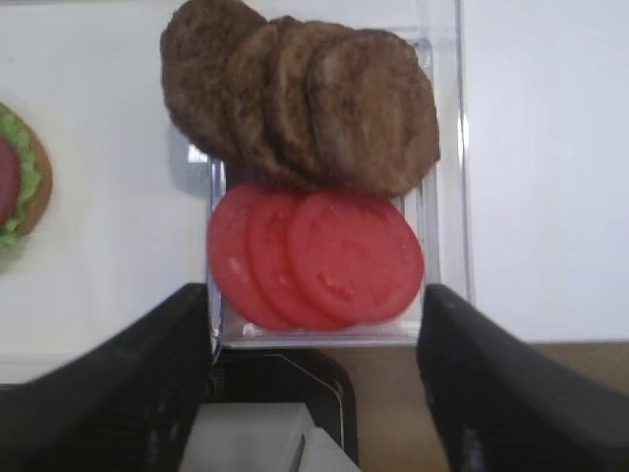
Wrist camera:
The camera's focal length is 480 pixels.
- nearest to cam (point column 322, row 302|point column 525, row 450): point column 525, row 450
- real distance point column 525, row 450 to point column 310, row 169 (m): 0.18
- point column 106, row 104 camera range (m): 0.30
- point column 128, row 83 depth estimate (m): 0.30
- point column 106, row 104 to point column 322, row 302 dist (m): 0.19
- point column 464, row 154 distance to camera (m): 0.29
